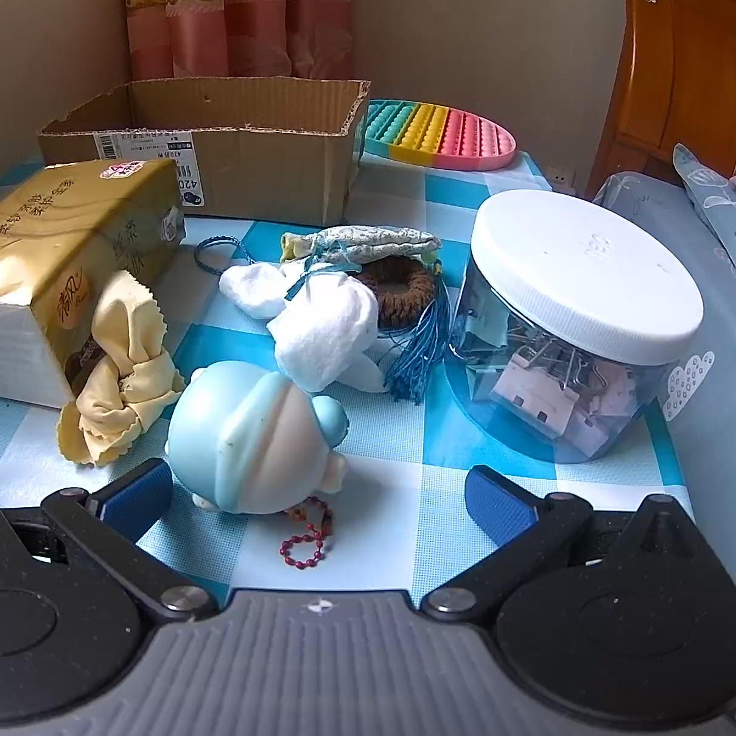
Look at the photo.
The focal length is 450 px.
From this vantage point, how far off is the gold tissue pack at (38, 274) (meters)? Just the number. 0.14
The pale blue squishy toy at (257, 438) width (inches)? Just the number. 2
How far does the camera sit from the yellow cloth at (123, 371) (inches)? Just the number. 6
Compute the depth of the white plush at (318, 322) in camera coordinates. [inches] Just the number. 6
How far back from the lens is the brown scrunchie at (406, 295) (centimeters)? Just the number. 21
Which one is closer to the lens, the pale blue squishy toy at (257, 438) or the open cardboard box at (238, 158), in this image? pale blue squishy toy
